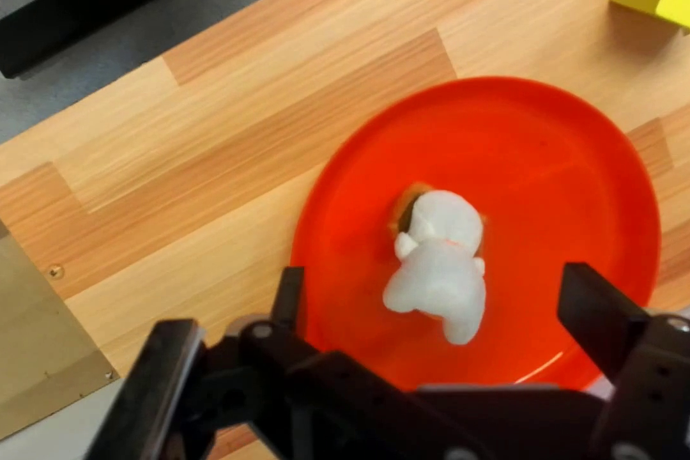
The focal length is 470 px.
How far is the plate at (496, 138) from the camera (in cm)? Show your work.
Actual size: about 19.3 cm
Opposite edges: (295, 234), (659, 232)
Size in pixels = sqrt((659 - 295)^2 + (234 - 232)^2) = 364 px
Depth = focal length * actual size / size in pixels = 470 * 19.3 / 364 = 24.9 cm
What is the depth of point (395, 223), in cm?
24.5
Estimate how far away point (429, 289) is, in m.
0.22
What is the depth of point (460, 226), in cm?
24.0
